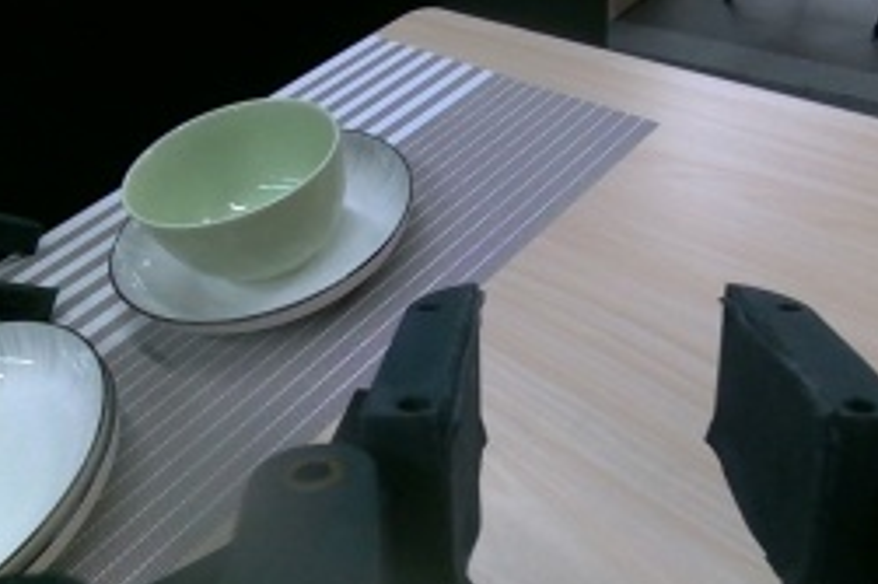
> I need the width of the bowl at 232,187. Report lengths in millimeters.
Somewhere near 120 mm.
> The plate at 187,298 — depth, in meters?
About 0.434 m from the camera.
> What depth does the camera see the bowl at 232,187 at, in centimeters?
Roughly 47.2 cm.
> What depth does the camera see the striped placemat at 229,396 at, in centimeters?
Depth: 39.3 cm.
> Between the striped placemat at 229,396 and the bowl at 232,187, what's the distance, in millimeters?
Around 147 mm.
